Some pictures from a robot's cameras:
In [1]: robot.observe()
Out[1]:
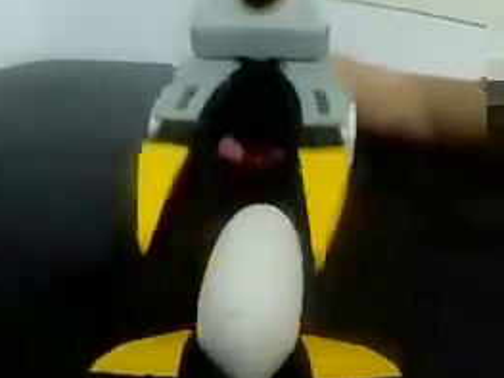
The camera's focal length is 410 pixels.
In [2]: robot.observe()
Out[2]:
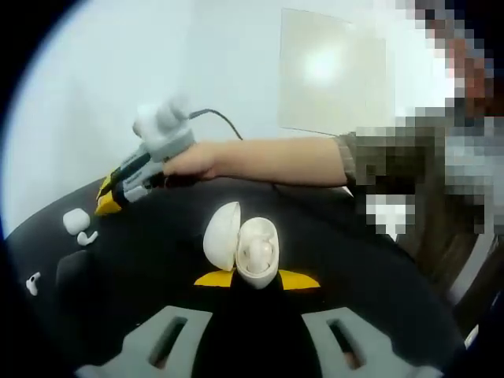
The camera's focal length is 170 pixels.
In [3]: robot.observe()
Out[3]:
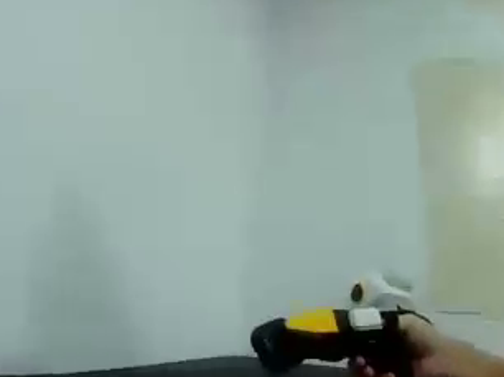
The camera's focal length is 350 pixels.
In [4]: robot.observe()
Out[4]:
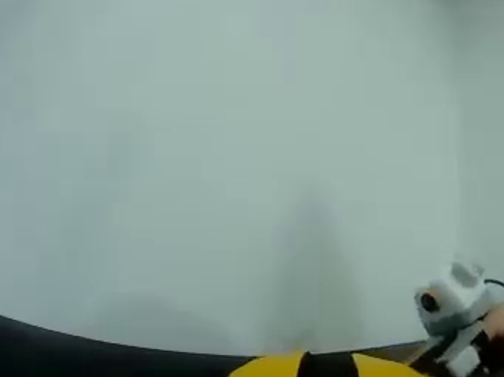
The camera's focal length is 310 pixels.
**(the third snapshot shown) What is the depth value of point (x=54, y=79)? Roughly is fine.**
about 52 cm

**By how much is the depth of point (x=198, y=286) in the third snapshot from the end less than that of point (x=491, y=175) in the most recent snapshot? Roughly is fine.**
65 cm

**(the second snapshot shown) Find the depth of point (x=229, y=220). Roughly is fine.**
about 10 cm

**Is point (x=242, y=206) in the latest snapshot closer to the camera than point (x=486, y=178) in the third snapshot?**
yes

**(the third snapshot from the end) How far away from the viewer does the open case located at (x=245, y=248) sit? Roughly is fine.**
about 10 cm

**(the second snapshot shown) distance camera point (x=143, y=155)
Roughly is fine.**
about 19 cm

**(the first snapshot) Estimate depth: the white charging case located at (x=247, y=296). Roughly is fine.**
about 10 cm

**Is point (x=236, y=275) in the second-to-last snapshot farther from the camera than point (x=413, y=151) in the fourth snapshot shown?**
yes

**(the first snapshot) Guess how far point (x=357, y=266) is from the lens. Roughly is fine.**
about 18 cm

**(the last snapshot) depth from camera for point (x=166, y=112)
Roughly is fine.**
about 45 cm

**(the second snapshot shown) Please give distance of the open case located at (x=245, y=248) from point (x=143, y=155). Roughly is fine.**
about 20 cm

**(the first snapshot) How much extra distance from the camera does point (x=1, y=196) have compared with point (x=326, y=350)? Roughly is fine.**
about 11 cm

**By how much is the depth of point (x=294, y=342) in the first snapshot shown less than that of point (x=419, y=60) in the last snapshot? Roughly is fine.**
70 cm

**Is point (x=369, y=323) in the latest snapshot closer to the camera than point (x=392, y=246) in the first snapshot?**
no

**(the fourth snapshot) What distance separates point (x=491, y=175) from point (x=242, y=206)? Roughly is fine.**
about 78 cm

